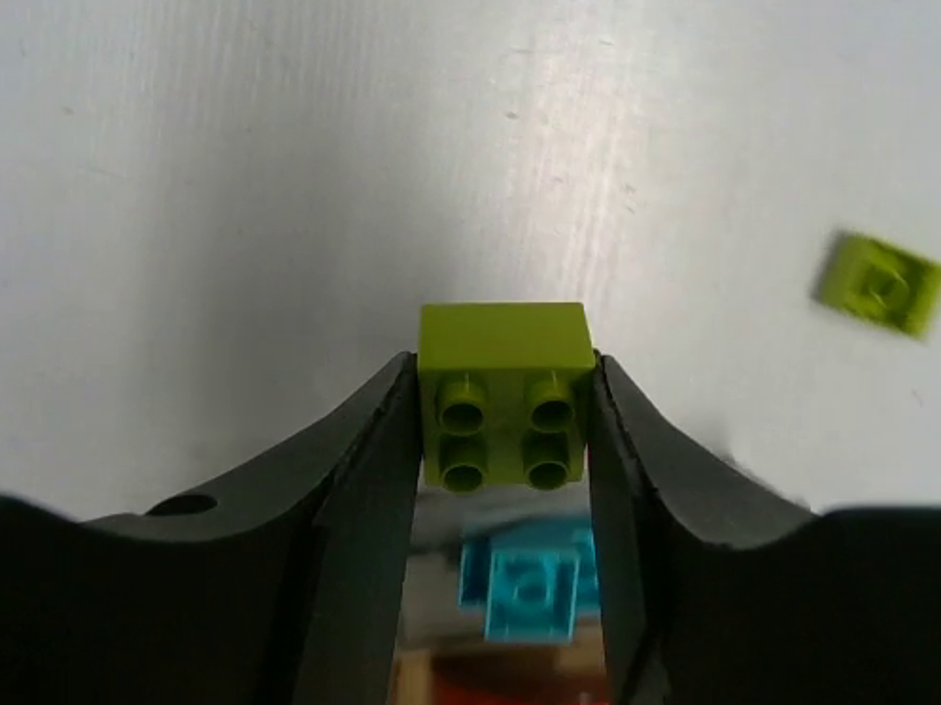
Give me the fingertip distance to the green lego located at (503, 369). I need it in centimeters. Leave out the unit. Answer: 1.8
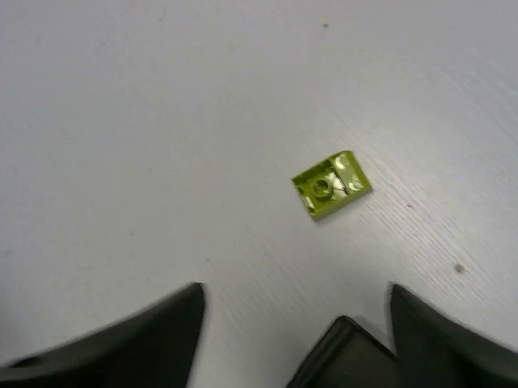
Give me the fingertip distance to the yellow-green lego. I need it in centimeters. Leave out the unit. Answer: 14.1
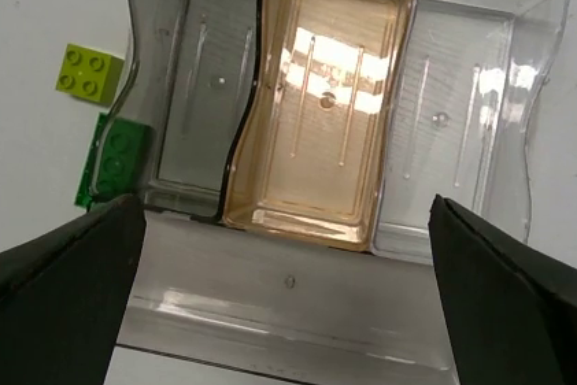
Give me the fingertip distance to the yellow-green lego located at (91, 73). I need it in centimeters. Leave out the unit. Answer: 24.4
